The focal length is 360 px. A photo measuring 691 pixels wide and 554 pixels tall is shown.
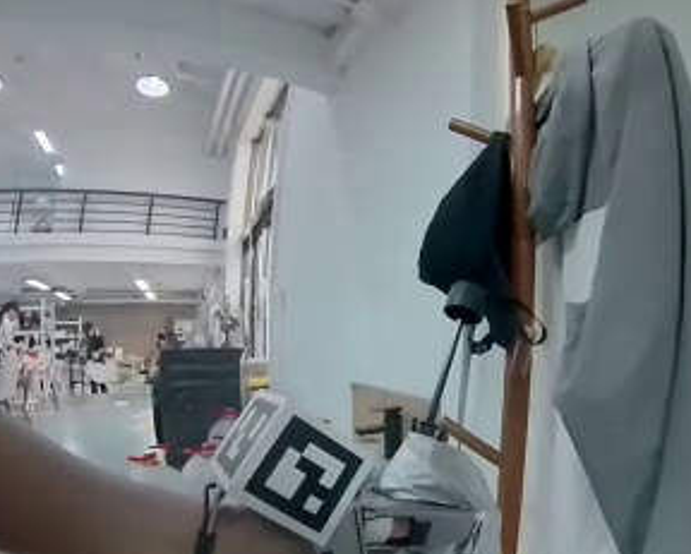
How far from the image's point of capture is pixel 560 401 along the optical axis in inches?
7.00

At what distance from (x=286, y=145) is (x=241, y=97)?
2518mm

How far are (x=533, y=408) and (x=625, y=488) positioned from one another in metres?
0.21

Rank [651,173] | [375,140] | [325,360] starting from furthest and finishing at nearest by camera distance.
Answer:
[325,360] → [375,140] → [651,173]

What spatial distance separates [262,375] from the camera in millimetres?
3072

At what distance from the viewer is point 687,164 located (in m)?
0.17

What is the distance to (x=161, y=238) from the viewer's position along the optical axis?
5.72m

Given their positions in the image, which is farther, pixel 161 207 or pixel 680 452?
pixel 161 207

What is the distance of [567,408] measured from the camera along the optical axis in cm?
17.4

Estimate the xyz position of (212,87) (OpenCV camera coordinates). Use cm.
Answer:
(-204.3, -283.8, 553.5)

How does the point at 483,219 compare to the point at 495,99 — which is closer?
the point at 483,219

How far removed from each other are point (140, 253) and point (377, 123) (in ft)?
16.83

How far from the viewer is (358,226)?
1.62 metres

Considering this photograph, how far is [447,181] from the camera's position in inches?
43.01

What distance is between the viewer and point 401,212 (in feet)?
4.30

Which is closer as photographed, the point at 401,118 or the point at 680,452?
the point at 680,452

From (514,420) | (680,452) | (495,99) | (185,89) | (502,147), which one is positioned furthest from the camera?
(185,89)

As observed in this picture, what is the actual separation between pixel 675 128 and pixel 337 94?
2208 millimetres

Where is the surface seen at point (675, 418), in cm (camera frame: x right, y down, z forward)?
(18.7, 7.2, 13.9)

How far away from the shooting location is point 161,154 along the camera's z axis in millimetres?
5613

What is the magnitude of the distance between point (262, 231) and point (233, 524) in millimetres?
4548

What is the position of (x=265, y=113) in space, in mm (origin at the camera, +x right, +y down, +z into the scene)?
(-1136, -2218, 5145)

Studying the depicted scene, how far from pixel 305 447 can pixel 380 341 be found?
1.16 m
